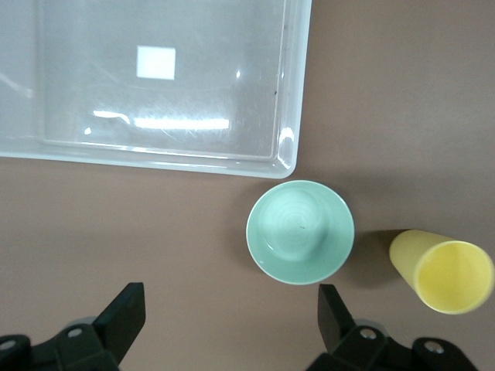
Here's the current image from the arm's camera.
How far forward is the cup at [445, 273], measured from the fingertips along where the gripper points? about 165 mm
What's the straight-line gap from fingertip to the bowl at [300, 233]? about 222 mm
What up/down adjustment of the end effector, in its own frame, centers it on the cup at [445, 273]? down by 47 mm
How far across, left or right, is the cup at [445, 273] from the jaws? right by 228 mm
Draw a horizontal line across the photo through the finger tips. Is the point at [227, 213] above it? yes
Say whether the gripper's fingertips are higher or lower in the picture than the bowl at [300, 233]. lower
